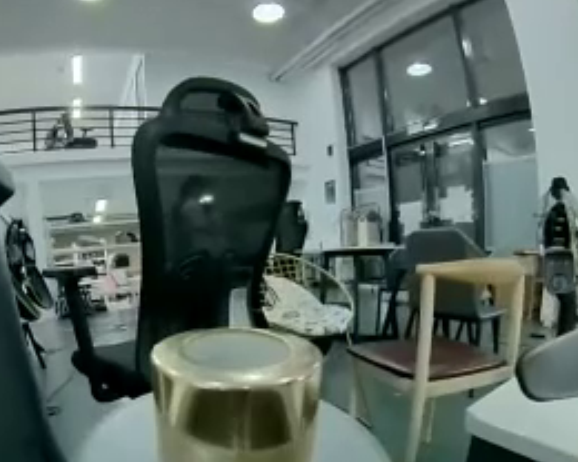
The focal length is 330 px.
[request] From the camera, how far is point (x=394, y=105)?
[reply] Roughly 231.9 in.
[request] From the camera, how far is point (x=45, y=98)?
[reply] Roughly 187.6 in.
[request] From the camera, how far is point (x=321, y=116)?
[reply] Roughly 262.5 in.
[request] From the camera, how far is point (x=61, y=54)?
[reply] Roughly 186.9 in.
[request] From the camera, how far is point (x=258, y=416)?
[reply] Roughly 2.1 in.
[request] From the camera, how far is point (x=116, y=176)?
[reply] Roughly 199.1 in.
